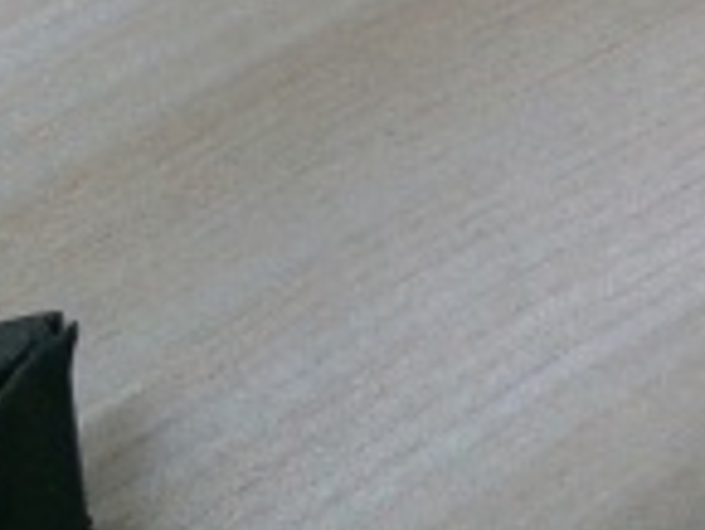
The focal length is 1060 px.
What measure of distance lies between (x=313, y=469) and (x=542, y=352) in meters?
0.026

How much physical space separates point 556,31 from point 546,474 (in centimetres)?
5.5

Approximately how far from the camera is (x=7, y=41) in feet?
0.426

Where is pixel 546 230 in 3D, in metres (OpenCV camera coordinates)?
(0.021, -0.004, 0.115)

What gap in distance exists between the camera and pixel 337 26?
129mm

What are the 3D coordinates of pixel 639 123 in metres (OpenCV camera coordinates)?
(0.033, -0.016, 0.121)

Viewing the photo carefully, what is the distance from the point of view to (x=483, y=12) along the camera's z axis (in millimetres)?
129

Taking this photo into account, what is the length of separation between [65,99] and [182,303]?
1.20 inches

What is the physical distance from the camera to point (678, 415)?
0.105 metres

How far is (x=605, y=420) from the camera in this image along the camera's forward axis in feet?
0.346

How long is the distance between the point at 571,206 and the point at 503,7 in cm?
2.9

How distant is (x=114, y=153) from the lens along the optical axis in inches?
4.81

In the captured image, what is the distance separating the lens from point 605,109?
12.2cm

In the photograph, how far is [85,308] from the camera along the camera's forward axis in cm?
11.4

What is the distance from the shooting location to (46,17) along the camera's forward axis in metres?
0.131

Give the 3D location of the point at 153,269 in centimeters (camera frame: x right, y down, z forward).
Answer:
(-2.1, 0.1, 11.5)

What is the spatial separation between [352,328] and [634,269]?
0.031m
